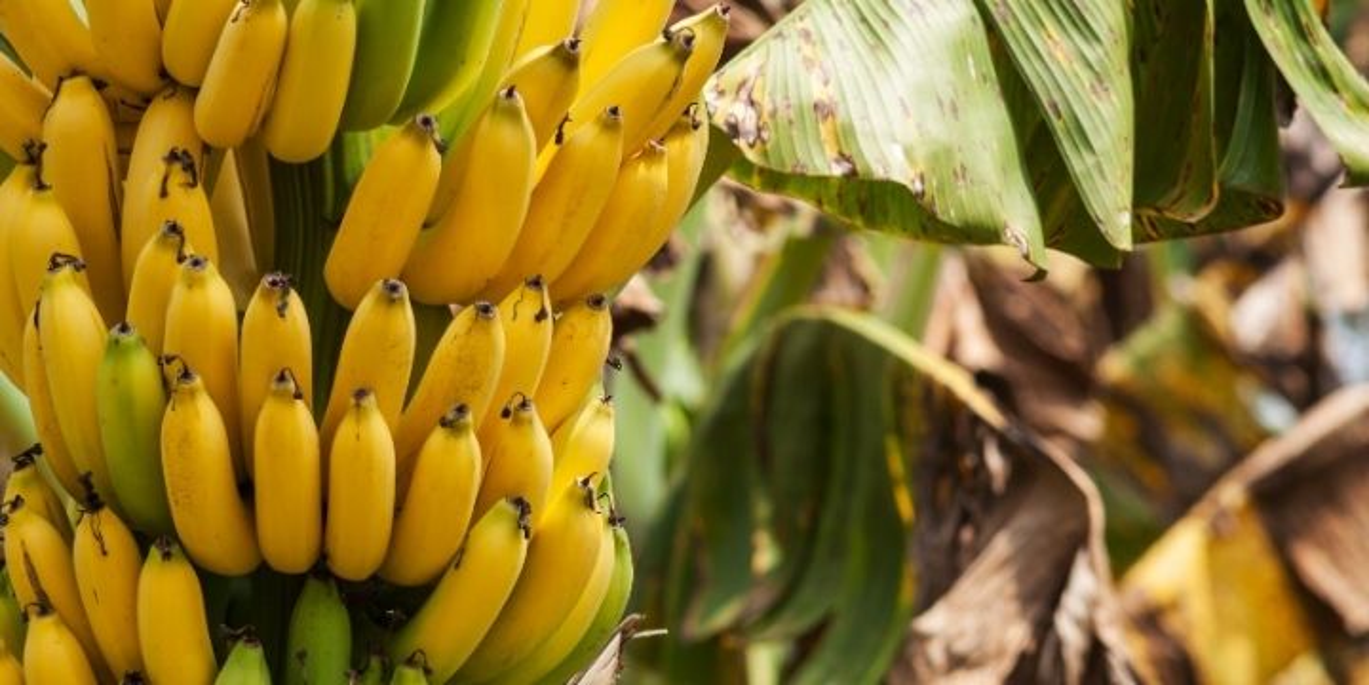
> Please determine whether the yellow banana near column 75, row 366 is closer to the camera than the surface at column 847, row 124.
yep
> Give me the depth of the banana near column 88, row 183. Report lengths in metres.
1.398 m
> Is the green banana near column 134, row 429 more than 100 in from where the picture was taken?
nope
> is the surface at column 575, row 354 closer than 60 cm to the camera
nope
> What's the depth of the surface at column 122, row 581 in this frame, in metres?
1.376 m
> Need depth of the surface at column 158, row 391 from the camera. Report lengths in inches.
53.1 in
